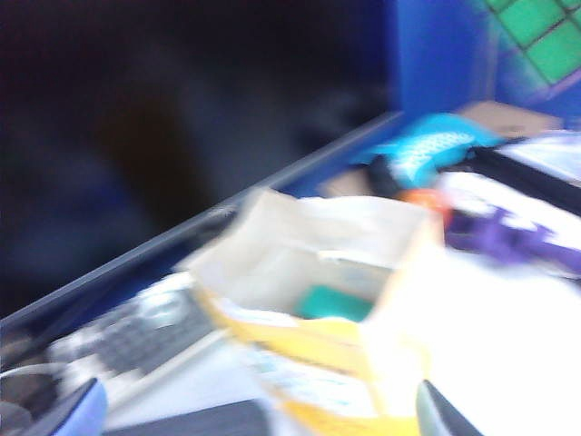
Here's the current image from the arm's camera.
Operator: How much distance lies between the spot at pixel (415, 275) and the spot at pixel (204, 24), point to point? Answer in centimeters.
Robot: around 32.8 centimeters
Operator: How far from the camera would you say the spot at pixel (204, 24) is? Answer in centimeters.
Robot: around 42.3 centimeters
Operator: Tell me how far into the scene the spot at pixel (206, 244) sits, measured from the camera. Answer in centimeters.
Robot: around 66.0 centimeters
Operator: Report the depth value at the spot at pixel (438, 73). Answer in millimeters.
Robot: around 837 millimeters
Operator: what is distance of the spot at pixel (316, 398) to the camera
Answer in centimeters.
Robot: around 35.6 centimeters
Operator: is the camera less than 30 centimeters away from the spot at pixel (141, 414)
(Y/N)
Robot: N
